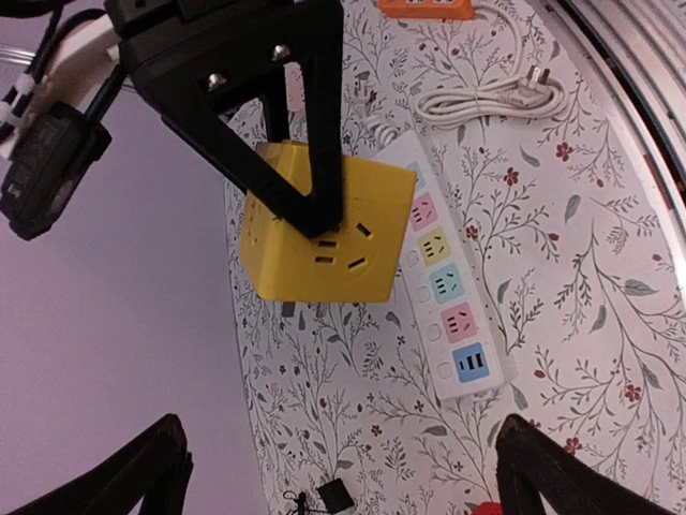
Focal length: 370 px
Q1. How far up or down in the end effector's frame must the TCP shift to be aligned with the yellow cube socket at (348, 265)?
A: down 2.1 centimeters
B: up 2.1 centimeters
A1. B

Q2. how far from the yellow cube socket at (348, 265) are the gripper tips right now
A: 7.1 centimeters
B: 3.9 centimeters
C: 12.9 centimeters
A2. A

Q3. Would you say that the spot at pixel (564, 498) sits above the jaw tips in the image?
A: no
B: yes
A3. A

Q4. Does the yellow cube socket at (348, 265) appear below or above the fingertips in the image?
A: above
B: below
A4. A

